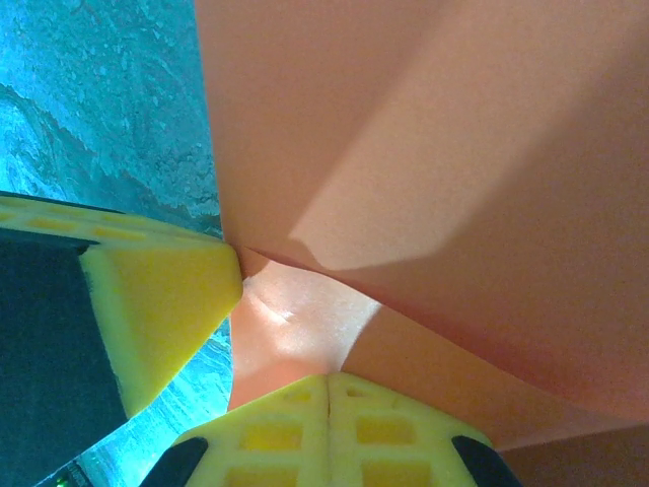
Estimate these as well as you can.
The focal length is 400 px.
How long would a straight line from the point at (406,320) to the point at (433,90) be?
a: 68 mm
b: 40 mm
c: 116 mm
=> b
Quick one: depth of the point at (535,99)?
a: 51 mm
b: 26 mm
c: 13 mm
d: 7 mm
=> a
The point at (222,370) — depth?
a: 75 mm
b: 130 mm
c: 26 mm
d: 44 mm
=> b
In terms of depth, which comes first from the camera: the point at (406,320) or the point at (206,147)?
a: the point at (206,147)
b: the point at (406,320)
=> b
